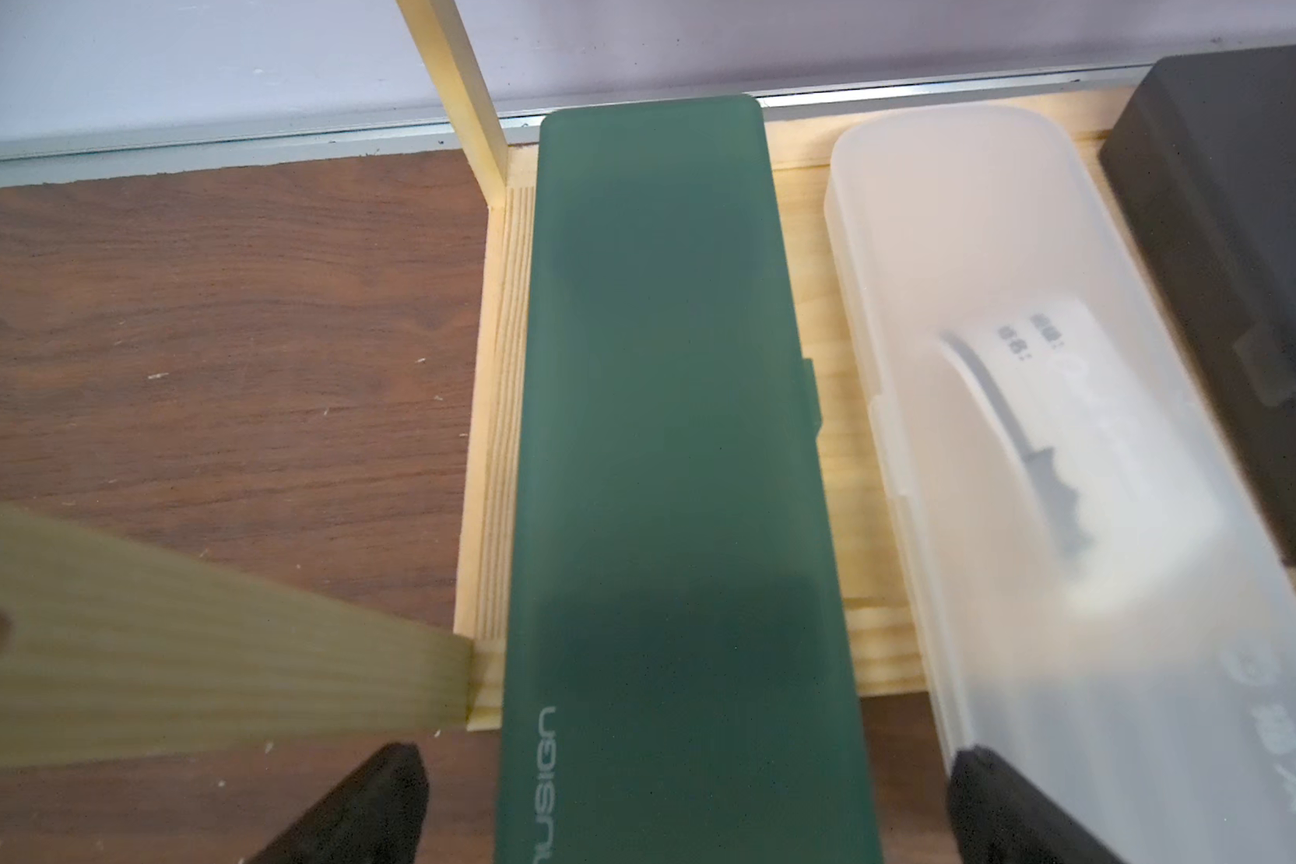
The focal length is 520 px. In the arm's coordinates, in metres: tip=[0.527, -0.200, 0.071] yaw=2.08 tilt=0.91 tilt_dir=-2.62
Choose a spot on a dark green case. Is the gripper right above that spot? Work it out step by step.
Dark green case: pixel (686, 773)
Spot straight below the gripper: (690, 749)
Offset right in the picture ≈ -0.001 m
Offset up in the picture ≈ -0.004 m
Picture right, in the arm's axes = (cos(yaw), sin(yaw)) = (cos(2.08), sin(2.08)) = (-0.487, 0.873)
Picture up, in the arm's axes = (-sin(yaw), cos(yaw)) = (-0.873, -0.487)
Move = offset right · picture right + offset up · picture up = -0.001 · (-0.487, 0.873) + (-0.004) · (-0.873, -0.487) = (0.004, 0.001) m
New position = tip + move = (0.527, -0.200) + (0.004, 0.001) = (0.531, -0.199) m
Distance to move = √(0.004² + 0.001²) = 0.004 m
Lined up (within 0.02 m)? 0.004 < 0.02, so yes
